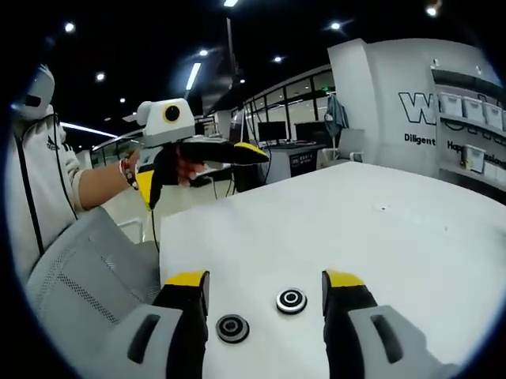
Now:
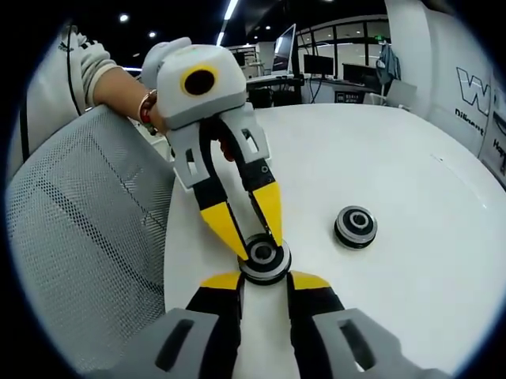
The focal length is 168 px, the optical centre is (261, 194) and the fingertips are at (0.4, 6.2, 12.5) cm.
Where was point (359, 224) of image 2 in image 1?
[291, 300]
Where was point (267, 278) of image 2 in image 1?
[234, 339]
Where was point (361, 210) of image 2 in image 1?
[294, 290]
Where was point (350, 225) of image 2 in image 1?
[285, 302]
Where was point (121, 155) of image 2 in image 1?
[116, 258]
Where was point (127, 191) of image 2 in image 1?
[127, 287]
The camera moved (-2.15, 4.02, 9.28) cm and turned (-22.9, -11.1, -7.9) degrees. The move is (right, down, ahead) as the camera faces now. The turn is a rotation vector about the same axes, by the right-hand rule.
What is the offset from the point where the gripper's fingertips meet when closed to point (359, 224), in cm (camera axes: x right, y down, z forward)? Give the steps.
Match in image 1: (291, 300)
Lens distortion: too large to triangulate
Depth ≈ 13.0 cm
Right of the camera ≈ 8.7 cm
Down from the camera ≈ 2.7 cm
From the fingertips = (right, down, depth) − fingertips = (8.7, 2.7, 13.0) − (0.4, 6.2, 12.5) = (8.3, -3.5, 0.5) cm
Would the fingertips close on that exact spot? no
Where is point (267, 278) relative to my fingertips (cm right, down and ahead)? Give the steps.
Match in image 1: (234, 339)
Lens distortion: too large to triangulate
Depth ≈ 11.1 cm
Right of the camera ≈ 0.5 cm
Down from the camera ≈ 6.1 cm
From the fingertips = (right, down, depth) − fingertips = (0.5, 6.1, 11.1) − (0.4, 6.2, 12.5) = (0.1, -0.1, -1.4) cm
Would the fingertips close on that exact spot? yes
